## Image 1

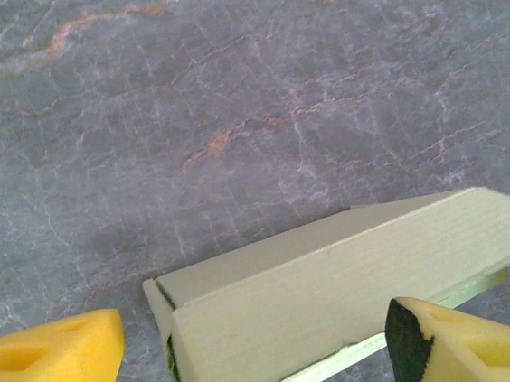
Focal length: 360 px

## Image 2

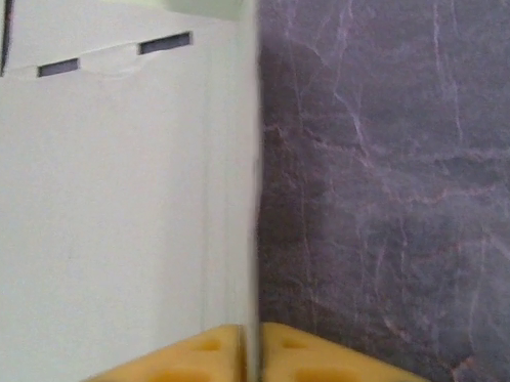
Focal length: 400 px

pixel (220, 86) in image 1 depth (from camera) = 24 centimetres
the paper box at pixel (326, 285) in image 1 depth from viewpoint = 13 centimetres
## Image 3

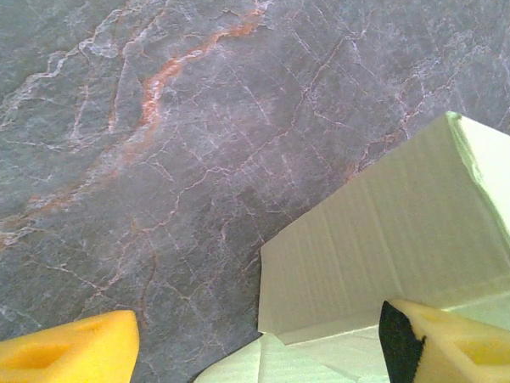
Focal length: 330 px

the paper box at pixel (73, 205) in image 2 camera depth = 13 centimetres
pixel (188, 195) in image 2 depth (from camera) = 12 centimetres
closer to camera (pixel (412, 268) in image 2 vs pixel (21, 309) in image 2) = pixel (412, 268) in image 2
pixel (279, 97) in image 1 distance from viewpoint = 26 centimetres
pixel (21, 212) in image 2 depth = 14 centimetres
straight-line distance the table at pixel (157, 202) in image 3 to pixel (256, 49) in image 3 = 9 centimetres
